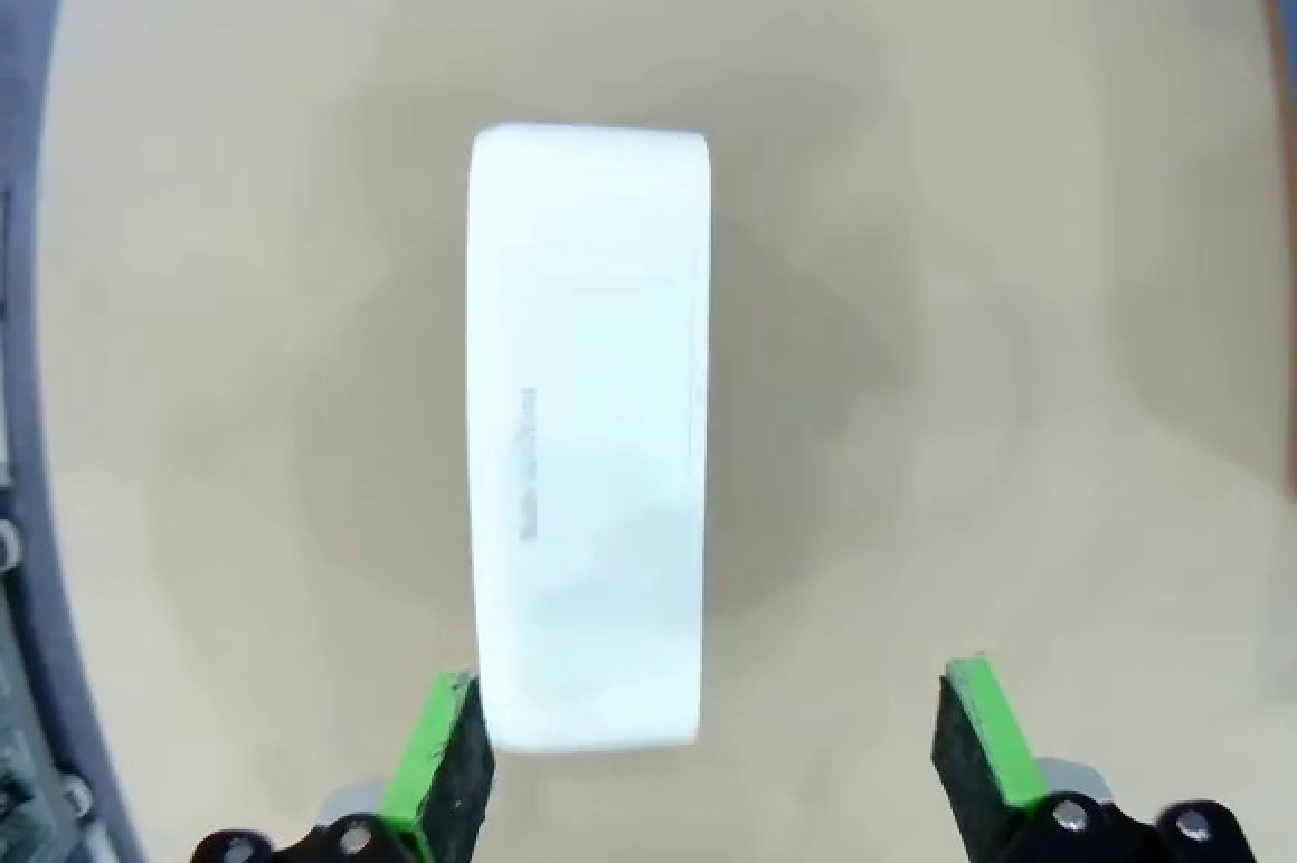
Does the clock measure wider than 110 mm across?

no

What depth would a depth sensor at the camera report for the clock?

approx. 157 mm

